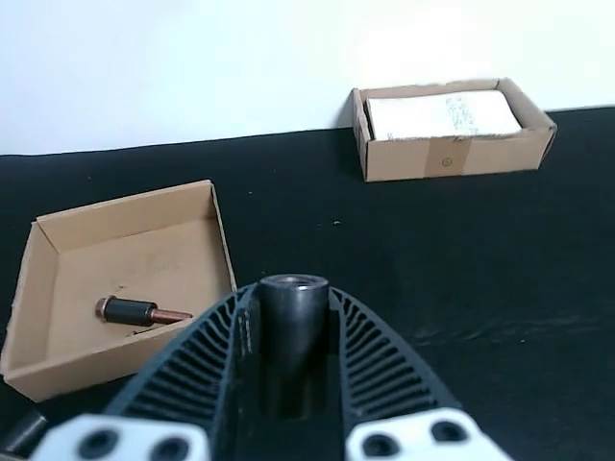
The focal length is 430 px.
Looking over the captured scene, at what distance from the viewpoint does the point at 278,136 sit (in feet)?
1.767

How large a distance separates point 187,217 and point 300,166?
14.1 cm

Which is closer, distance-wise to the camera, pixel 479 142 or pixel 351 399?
pixel 351 399

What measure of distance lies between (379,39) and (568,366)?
367mm

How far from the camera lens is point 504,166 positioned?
466mm

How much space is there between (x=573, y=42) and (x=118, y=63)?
514 mm

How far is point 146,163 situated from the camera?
0.506 meters

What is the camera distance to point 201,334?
105 mm

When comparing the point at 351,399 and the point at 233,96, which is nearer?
the point at 351,399

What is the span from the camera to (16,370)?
27.7 centimetres

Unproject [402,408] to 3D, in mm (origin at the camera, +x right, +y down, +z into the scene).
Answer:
(16, 34, 83)

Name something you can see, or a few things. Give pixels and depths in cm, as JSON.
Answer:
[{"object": "open cardboard box", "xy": [144, 255], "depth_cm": 39.6}, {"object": "black table", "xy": [404, 288], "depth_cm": 35.7}, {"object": "upright dark sleeve", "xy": [292, 331], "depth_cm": 12.1}]

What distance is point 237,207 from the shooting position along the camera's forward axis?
1.455 ft

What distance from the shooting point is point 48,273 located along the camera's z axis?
369 mm

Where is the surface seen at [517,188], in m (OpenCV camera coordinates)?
(0.206, -0.044, 0.450)

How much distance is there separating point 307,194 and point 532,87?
0.325m

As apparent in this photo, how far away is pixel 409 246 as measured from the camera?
0.393 m

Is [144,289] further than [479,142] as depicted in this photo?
No
